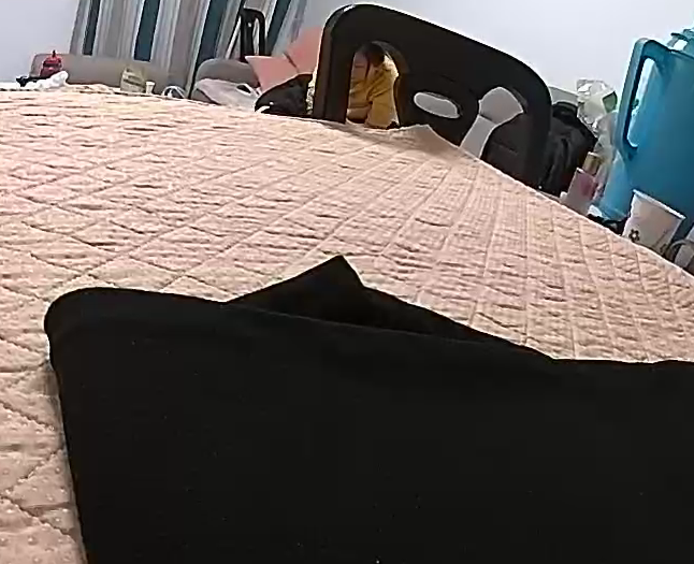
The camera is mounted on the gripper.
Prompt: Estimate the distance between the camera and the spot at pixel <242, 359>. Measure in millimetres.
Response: 193

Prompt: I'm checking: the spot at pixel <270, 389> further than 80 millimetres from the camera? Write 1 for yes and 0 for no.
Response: 1

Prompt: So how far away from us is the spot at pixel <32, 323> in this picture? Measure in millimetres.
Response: 209

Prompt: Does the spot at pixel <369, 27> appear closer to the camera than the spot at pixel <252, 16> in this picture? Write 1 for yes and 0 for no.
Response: 1

